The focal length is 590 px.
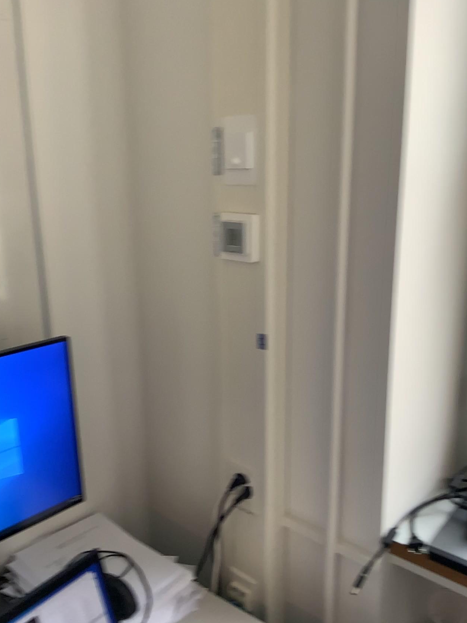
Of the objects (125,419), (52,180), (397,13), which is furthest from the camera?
(125,419)

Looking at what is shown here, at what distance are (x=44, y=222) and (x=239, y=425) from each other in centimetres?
56

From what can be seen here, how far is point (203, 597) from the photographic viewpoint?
1.18 meters

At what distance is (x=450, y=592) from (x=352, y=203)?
33.5 inches

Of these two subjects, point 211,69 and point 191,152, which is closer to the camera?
point 211,69

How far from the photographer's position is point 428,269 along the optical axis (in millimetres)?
1031

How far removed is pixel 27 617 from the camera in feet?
2.97

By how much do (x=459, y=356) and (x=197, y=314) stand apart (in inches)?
21.7

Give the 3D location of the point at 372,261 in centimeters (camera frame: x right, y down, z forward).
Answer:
(23, -8, 97)

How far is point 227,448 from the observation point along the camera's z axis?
1.21 meters

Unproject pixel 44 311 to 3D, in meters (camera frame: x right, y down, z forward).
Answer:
(-0.38, 0.00, 1.21)

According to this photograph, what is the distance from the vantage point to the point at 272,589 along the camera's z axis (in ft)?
3.99

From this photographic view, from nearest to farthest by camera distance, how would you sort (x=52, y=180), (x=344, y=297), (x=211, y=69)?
1. (x=344, y=297)
2. (x=211, y=69)
3. (x=52, y=180)

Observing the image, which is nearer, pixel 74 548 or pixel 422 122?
pixel 422 122

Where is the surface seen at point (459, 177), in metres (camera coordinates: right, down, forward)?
(0.41, -0.24, 1.06)

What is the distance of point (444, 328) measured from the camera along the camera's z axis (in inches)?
44.3

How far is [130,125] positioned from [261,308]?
0.54m

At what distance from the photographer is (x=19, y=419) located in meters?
1.02

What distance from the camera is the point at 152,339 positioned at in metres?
1.41

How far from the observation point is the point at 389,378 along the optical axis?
3.28 feet

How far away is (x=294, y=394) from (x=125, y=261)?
52 cm

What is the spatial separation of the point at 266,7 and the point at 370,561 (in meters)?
0.98

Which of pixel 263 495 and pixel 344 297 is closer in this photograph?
pixel 344 297
